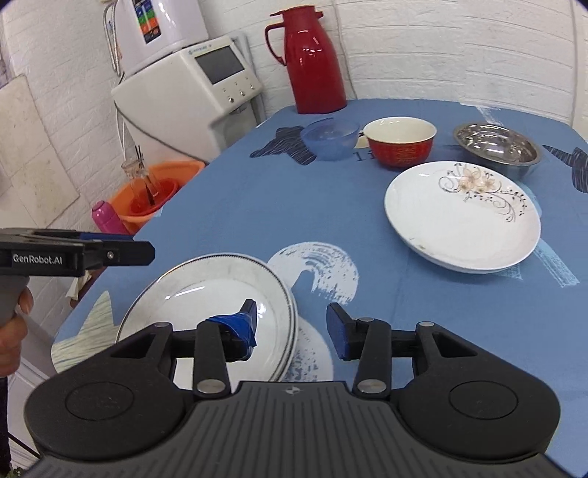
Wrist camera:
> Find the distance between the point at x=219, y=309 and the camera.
22.9 cm.
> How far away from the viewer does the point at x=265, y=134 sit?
61.3 cm.
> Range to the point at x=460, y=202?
28.6 cm.
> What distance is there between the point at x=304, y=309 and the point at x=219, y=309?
7.6 cm.
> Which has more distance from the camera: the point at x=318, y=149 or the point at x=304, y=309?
The point at x=318, y=149.
